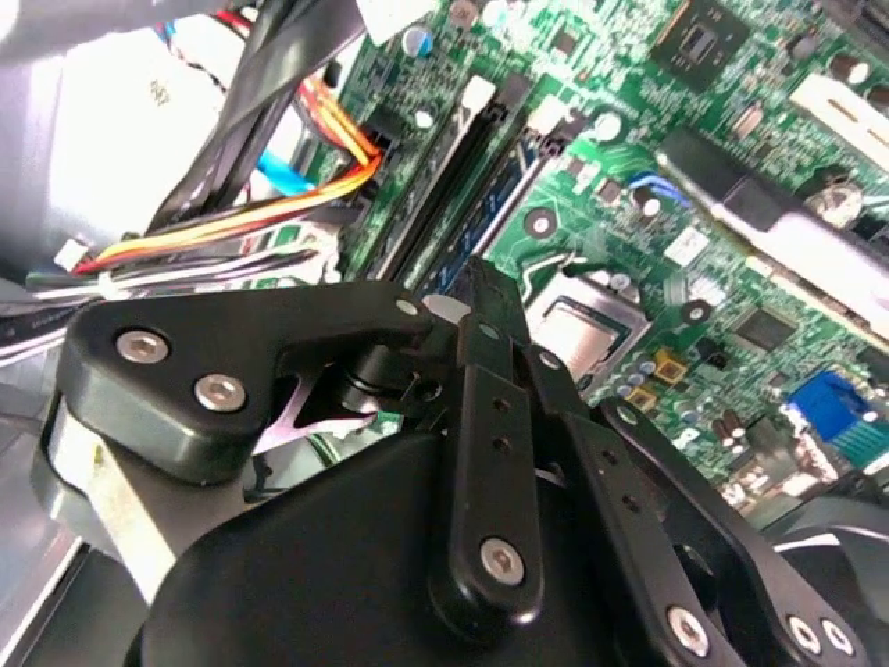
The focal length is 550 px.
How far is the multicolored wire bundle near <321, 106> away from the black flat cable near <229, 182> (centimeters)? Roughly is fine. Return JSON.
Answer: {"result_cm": 3}
